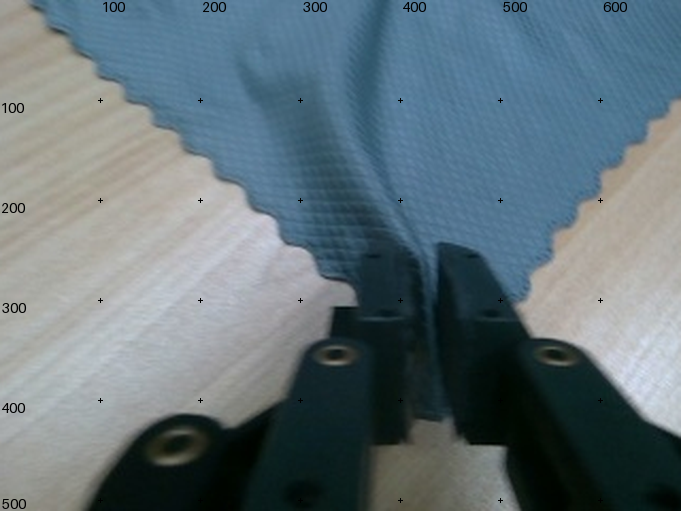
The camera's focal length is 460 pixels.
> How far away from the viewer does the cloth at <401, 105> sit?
0.130 m
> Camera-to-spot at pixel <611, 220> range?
0.125 m
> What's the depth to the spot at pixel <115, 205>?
0.129 m
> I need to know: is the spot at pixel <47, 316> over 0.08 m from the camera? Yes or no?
yes
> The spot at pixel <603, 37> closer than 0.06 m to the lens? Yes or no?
no
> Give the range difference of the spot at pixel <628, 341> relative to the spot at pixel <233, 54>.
-0.032 m
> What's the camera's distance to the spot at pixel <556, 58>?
0.145 m
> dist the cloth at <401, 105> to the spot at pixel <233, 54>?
0.055 m
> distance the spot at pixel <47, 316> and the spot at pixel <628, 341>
0.144 m
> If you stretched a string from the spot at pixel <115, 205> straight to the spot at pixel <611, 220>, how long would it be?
0.137 m
